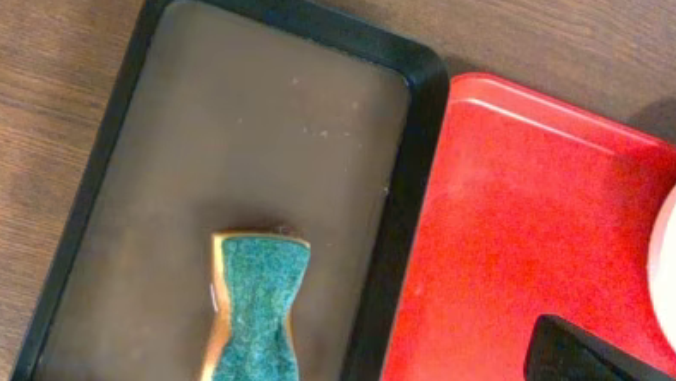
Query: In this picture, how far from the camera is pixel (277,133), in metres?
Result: 0.346 metres
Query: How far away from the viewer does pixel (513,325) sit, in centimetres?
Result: 39.2 centimetres
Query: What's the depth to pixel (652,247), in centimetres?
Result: 41.9 centimetres
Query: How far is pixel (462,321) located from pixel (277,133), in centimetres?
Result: 17.0 centimetres
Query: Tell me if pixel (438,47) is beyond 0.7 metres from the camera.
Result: no
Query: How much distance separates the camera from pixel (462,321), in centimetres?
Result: 37.9 centimetres
